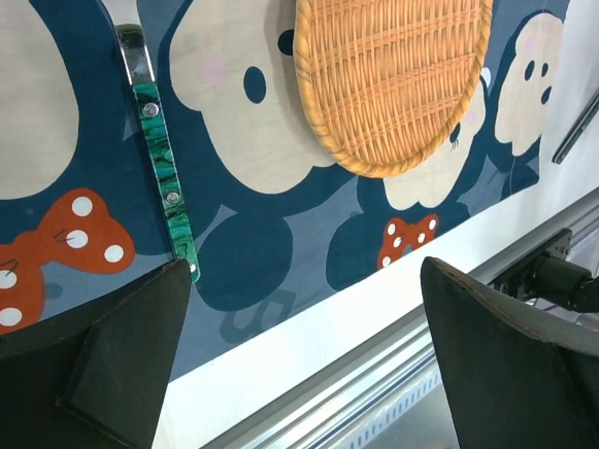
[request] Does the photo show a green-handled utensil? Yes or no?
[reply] Yes
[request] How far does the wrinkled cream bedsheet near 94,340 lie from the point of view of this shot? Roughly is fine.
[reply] Not in frame
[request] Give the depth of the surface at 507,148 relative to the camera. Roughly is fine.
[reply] 42 cm
